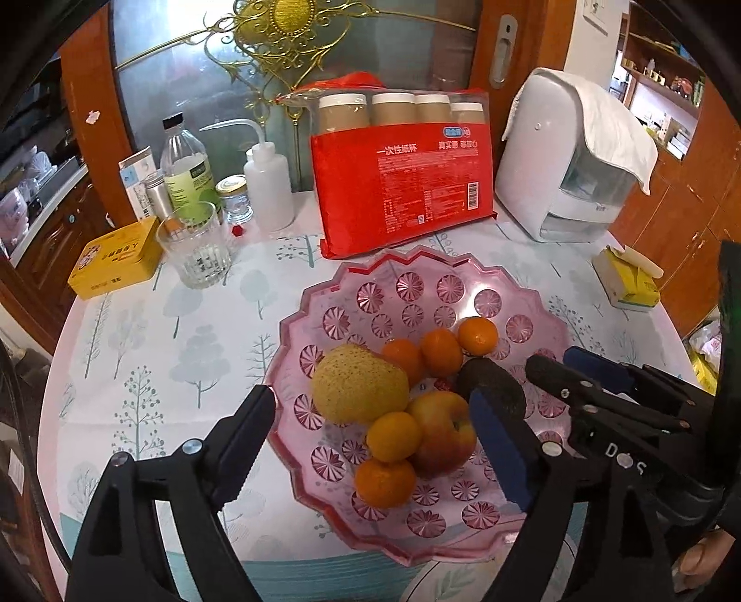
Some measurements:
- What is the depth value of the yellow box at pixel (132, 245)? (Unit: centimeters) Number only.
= 31
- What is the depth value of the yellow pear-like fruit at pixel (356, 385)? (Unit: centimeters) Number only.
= 18
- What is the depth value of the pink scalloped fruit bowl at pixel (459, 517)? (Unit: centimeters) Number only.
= 16
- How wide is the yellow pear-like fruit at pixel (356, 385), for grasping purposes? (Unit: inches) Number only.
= 3
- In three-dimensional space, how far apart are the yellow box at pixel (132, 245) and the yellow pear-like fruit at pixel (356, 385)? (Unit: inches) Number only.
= 16
